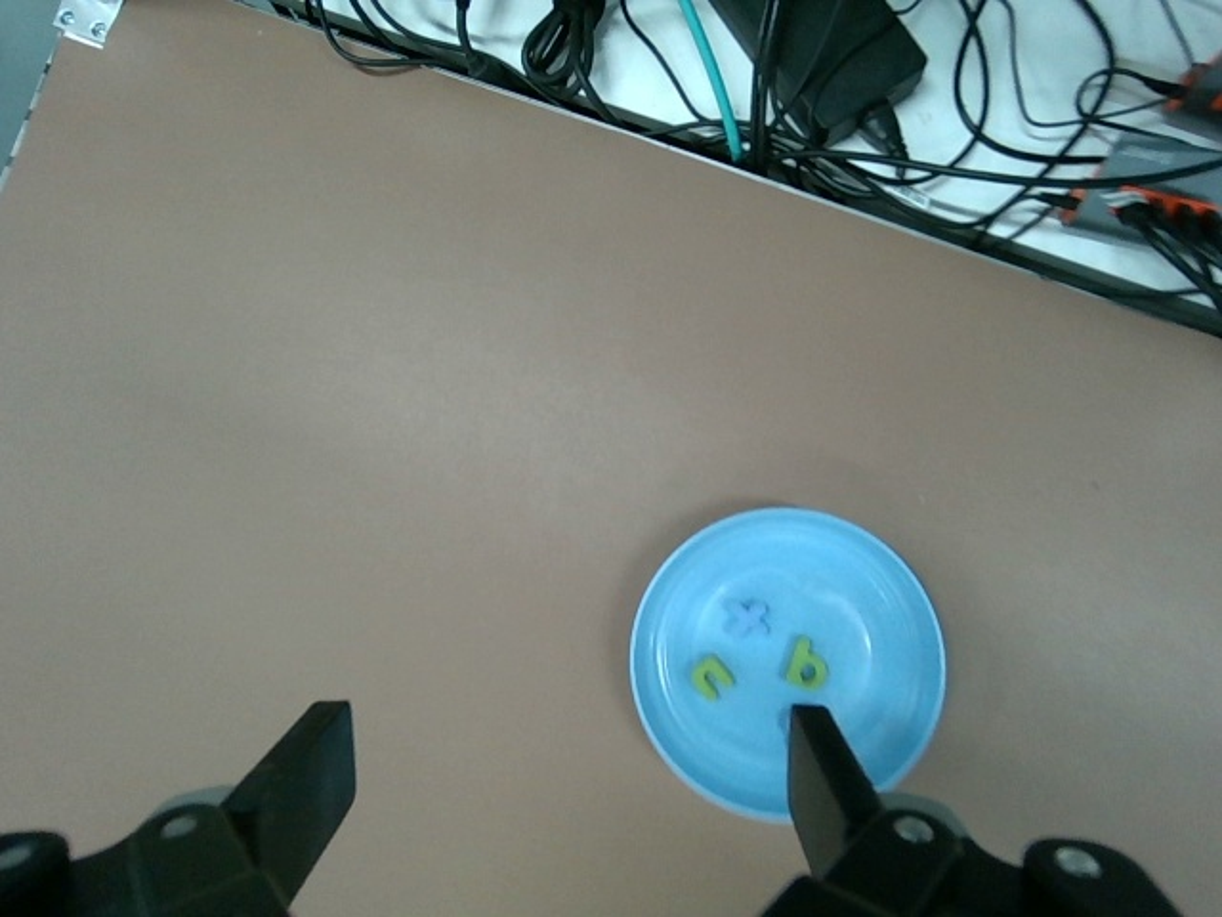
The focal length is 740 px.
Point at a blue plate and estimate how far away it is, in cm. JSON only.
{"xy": [778, 610], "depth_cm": 49.7}
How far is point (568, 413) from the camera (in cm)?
52.7
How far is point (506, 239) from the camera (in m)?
0.54
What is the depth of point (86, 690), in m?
0.56
